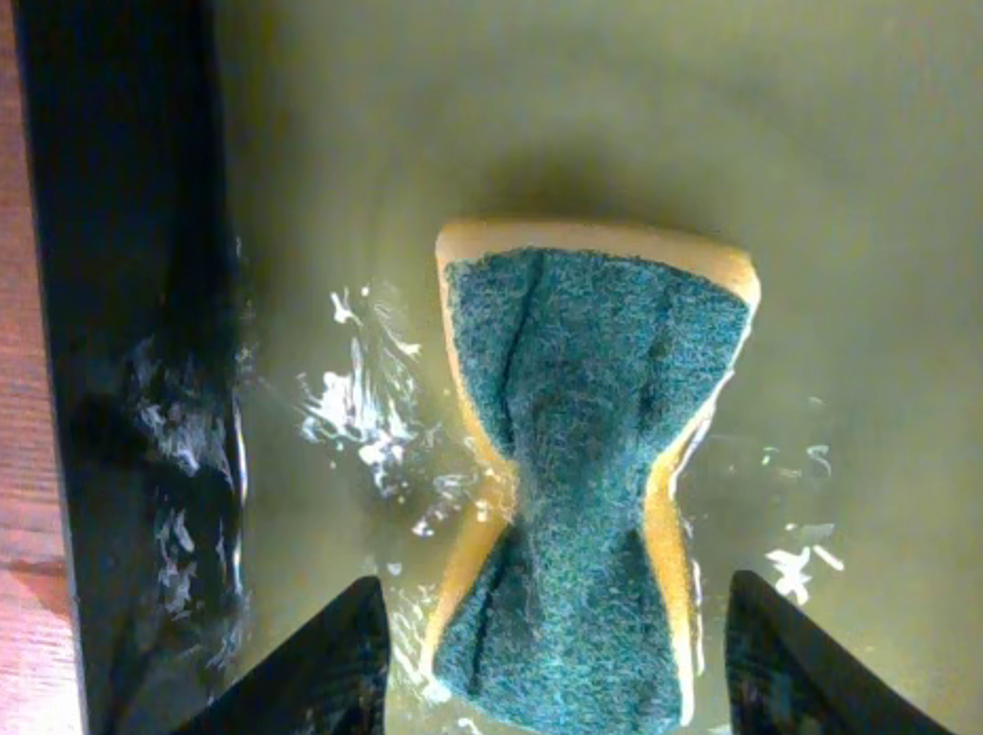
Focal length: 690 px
> how far left or right do the fingers have to go to be in line with the sponge
Approximately 6 mm right.
> up/down in my cam frame to face the sponge
Camera frame says up.
> How deep is the sponge relative to the fingertips, in the gripper's pointing direction?
Approximately 33 mm.
